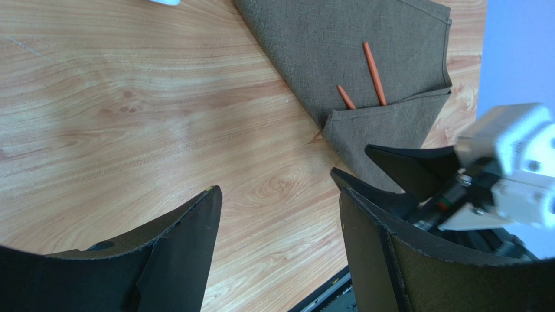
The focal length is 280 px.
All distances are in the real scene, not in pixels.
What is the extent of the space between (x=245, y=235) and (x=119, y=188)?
0.416 ft

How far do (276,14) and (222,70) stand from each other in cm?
7.9

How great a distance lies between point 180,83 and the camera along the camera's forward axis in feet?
0.715

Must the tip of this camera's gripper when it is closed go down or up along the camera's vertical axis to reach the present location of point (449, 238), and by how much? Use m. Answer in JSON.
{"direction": "down", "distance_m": 0.035}

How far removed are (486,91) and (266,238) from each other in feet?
2.070

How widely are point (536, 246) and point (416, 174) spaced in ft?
2.011

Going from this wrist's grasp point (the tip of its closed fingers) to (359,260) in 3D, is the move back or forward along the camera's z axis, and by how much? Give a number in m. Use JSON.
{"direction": "back", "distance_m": 0.039}

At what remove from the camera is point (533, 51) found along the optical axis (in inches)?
22.24

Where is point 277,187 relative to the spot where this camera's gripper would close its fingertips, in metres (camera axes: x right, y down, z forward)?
(-0.004, 0.012, 0.149)

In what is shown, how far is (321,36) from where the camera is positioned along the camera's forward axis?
0.984 feet

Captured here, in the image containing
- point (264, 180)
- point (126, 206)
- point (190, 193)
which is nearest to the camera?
point (126, 206)

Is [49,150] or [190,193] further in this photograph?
[190,193]

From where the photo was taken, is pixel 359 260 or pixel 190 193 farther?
pixel 190 193

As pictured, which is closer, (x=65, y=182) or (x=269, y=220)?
(x=65, y=182)

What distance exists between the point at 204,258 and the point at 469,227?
147mm

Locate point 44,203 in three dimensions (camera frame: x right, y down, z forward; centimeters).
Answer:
(-15.2, 2.9, 17.8)

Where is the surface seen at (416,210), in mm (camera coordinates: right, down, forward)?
(88, 33, 181)

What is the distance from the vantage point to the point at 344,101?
34.1cm

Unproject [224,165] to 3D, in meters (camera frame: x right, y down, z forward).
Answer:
(-0.051, 0.006, 0.255)

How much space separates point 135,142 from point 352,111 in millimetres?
244

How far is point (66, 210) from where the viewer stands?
0.612 feet

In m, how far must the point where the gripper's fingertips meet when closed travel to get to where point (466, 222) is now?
0.110

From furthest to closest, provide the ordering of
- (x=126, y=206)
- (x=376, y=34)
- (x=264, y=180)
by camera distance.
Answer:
(x=376, y=34) > (x=264, y=180) > (x=126, y=206)

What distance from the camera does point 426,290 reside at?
2.39 inches

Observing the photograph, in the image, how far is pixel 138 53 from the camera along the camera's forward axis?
0.197 meters

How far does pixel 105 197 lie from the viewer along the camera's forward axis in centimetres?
20.0

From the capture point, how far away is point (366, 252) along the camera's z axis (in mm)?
103
